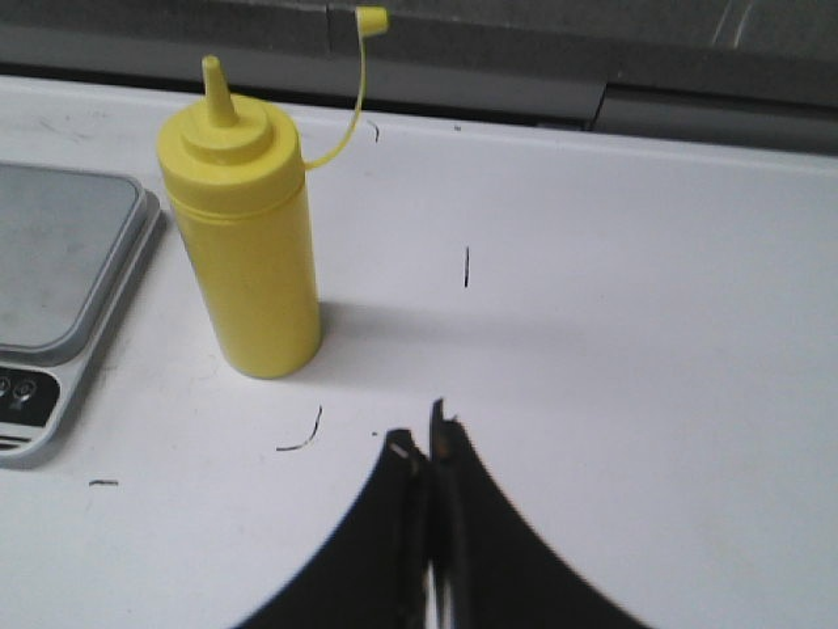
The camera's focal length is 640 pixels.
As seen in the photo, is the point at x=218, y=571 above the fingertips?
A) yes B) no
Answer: B
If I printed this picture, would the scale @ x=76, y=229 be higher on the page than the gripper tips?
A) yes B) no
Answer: A
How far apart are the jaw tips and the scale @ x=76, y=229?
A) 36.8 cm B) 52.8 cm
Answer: A
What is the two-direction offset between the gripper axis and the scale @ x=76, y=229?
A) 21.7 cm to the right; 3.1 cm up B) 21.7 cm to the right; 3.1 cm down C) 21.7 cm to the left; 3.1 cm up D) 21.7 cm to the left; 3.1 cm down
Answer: D
